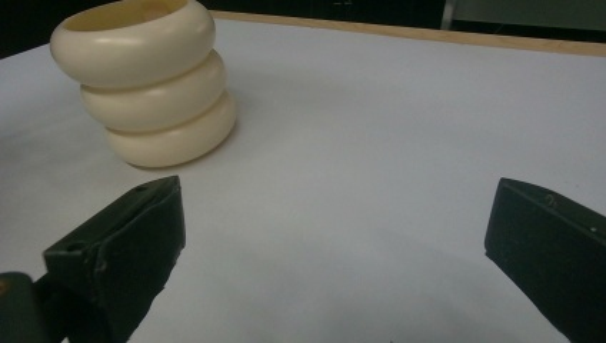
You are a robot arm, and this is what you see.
> Give the pixel coordinates of the cup.
(146, 79)
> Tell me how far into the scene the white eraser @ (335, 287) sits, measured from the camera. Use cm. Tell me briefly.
No white eraser in view, so I can't say.
> From this vantage point, how far off is the surface at (316, 319)? Use cm. Use a full sentence.
The distance from the camera to the surface at (316, 319) is 14.3 centimeters.
> What's the range from the camera to the surface at (162, 329)? Use cm. Use a full sentence.
The surface at (162, 329) has a depth from the camera of 14.6 centimeters.
